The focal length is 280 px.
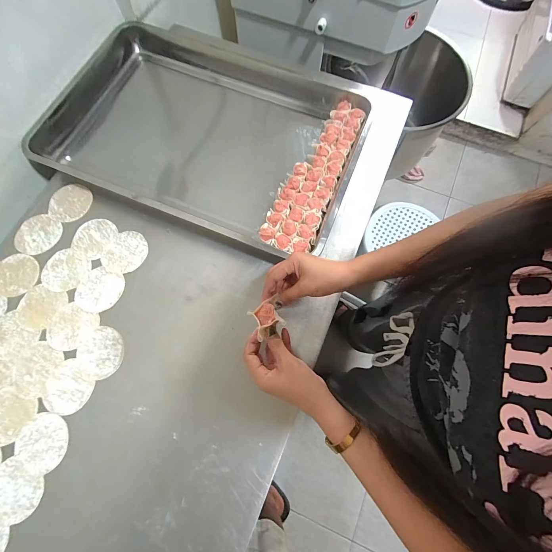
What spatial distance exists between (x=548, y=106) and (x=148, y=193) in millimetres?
1730

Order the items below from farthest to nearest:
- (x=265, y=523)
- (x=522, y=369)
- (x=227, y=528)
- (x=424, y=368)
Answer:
(x=265, y=523) → (x=227, y=528) → (x=424, y=368) → (x=522, y=369)

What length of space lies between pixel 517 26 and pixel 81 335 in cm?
237.0

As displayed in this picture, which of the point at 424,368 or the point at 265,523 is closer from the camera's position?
the point at 424,368

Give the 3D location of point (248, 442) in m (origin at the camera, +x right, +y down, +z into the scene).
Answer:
(-0.041, 0.248, 0.417)

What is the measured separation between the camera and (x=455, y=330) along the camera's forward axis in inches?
10.74

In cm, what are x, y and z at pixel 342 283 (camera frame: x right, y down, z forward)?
(8.6, 1.0, 36.2)

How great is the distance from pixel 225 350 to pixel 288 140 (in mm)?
442

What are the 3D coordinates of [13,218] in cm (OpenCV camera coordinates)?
(-51.4, -11.3, 54.7)

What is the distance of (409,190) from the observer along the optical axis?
142.9cm

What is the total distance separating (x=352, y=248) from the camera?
19.96 inches

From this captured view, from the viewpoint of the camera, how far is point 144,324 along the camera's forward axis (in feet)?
1.526

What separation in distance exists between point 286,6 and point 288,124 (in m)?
0.409

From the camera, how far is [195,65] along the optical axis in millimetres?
619

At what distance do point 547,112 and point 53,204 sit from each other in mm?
1875

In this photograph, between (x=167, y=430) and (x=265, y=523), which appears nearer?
(x=167, y=430)

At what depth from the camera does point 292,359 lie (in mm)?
362

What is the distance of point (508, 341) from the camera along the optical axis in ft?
0.561

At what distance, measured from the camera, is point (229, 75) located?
0.610 meters

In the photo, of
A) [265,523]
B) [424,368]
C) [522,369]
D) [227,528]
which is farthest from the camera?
[265,523]

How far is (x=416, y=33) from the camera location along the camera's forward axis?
698 mm

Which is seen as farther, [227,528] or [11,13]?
[11,13]

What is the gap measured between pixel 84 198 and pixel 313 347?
507 mm
